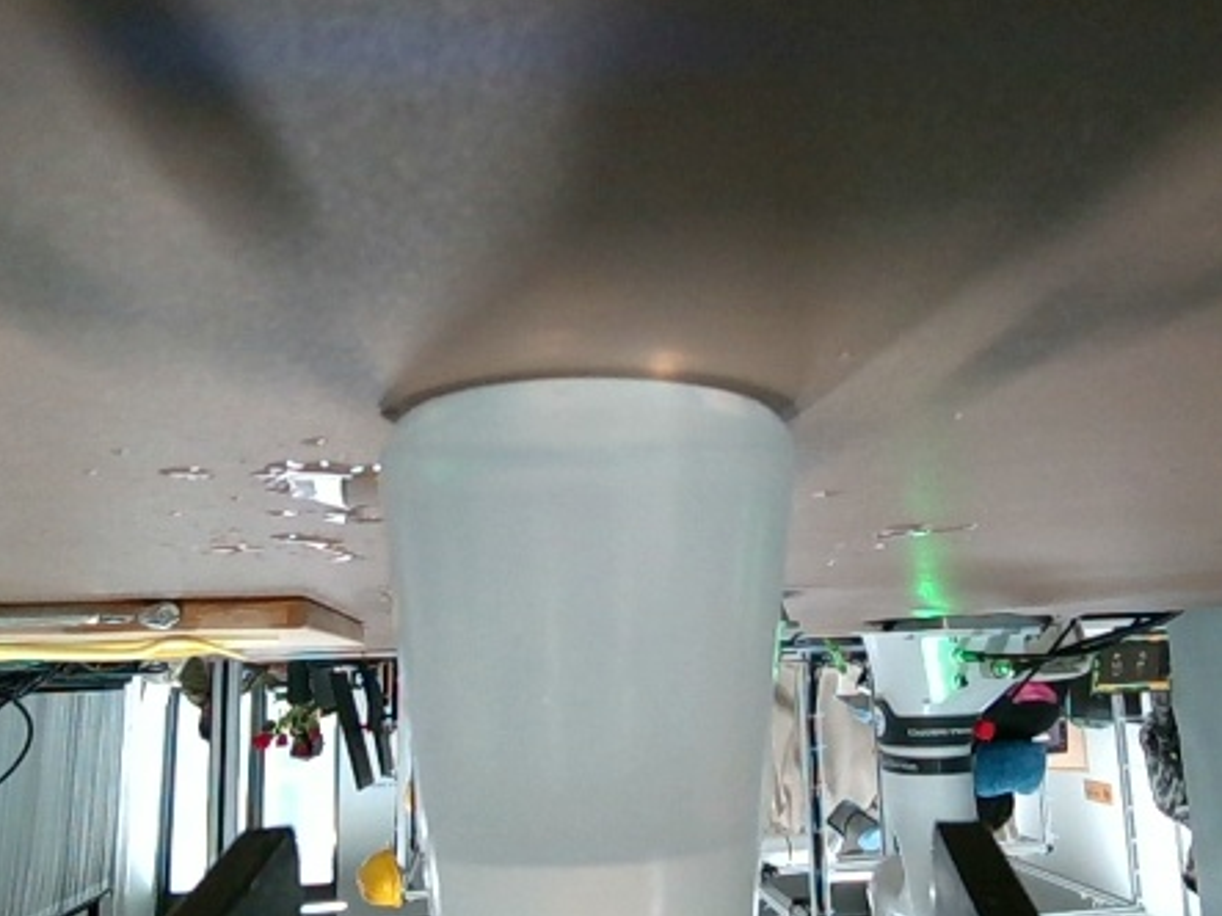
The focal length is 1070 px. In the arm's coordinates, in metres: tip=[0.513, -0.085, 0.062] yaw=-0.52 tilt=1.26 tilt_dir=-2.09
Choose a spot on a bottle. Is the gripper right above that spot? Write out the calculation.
Bottle: at (591, 691)
Spot straight below the gripper: (615, 410)
Error right in the picture: about -0.003 m
Error up in the picture: about 0.014 m, ignoring height (the point only appears below the landing spot because of the viewpoint)
Picture right, in the arm's axes = (cos(yaw), sin(yaw)) = (cos(-0.52), sin(-0.52)) = (0.868, -0.497)
Picture up, in the arm's axes = (-sin(yaw), cos(yaw)) = (0.497, 0.868)
Move = error right * picture right + error up * picture up = -0.003 * (0.868, -0.497) + 0.014 * (0.497, 0.868) = (0.004, 0.014) m
Goal = tip + move = (0.513, -0.085) + (0.004, 0.014) = (0.517, -0.071) m
Length of the move = sqrt(0.004^2 + 0.014^2) = 0.015 m
Lined up (within 0.02 m)? 0.015 < 0.02, so yes
